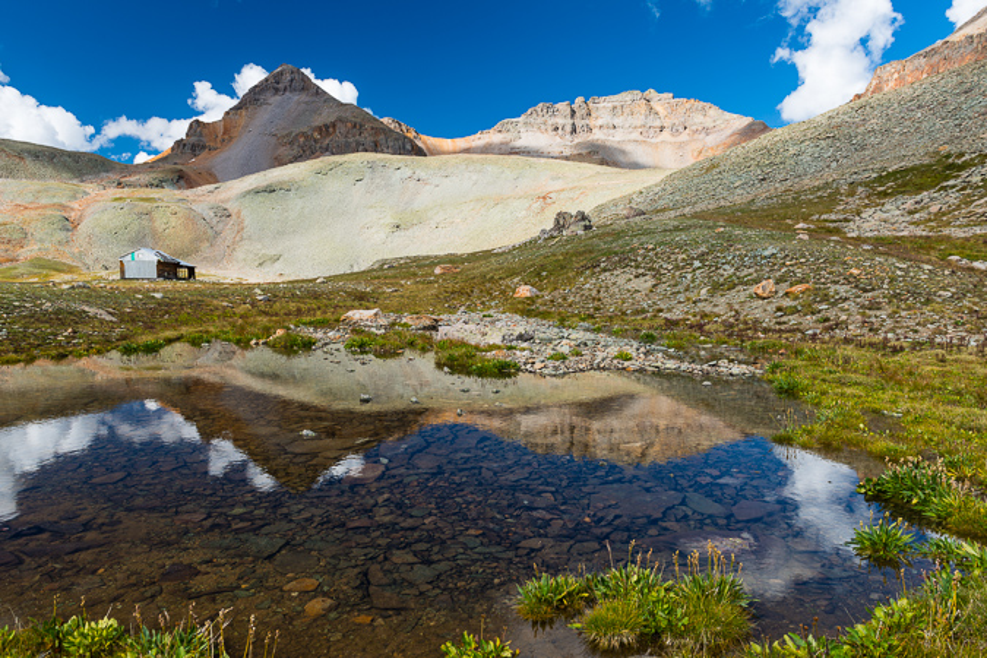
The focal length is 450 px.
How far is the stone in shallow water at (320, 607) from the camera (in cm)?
529.7
